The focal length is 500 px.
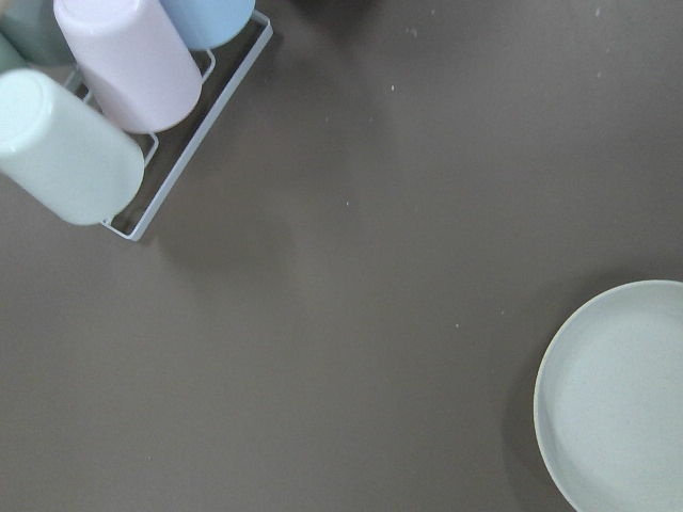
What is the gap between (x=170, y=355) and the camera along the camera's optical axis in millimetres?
410

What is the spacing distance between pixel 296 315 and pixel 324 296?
2.9 centimetres

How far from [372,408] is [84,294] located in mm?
259

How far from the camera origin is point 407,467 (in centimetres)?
39.1

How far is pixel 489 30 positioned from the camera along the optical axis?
0.430 metres

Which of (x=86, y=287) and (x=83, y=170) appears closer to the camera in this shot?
(x=83, y=170)

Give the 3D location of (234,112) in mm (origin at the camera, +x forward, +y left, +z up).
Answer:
(432, 94, 128)

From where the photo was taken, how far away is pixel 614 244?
405 millimetres

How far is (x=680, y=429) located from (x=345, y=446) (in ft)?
0.854

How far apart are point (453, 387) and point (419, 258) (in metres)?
0.107

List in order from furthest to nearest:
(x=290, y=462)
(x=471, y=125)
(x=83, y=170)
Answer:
(x=471, y=125) → (x=290, y=462) → (x=83, y=170)

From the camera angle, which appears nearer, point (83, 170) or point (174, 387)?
point (83, 170)

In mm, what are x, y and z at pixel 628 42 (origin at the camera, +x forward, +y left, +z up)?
(423, -245, 186)

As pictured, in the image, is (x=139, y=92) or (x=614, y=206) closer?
(x=139, y=92)

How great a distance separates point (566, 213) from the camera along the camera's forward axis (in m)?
0.409

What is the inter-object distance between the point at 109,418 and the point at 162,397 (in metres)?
0.047

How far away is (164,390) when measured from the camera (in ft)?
1.336

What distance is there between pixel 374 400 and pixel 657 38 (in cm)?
39.0

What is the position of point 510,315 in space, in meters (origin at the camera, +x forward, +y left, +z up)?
(0.402, -0.137, -0.046)

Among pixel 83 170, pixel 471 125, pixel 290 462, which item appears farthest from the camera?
pixel 471 125

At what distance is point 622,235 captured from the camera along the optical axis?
40.6 centimetres

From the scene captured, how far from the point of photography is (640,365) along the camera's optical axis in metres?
0.390

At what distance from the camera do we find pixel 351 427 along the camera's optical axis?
397 millimetres
